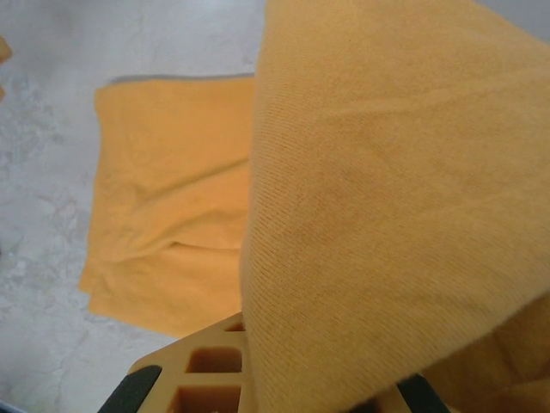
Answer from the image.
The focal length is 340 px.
Estimate the distance from the camera to the surface at [174, 103]. (Unit: centimetres) Leave out the unit. -> 28.7
I want to know how far the surface at [223, 151] is from the camera. (Unit: centimetres) Leave out the unit. -> 27.3
Need depth of the surface at [122, 279] from the camera. (Unit: centimetres) Leave out the unit. -> 31.6
Depth reading at the surface at [95, 236], in centimetres? Leave out the unit. -> 32.4
Would you say the surface at [101, 397] sits under 21 cm away from the camera? Return a boolean. -> False
If you measured straight from the surface at [78, 230] to the surface at [174, 103] with a ruler, what would you get, in centimetres? Leave out the unit. -> 16.1
how far apart the surface at [33, 231] and the surface at [223, 151]
(Unit: centimetres) Leave out the unit. -> 23.9
Report the depth value at the surface at [78, 230]. (Unit: centimetres) Leave out the unit. -> 33.2
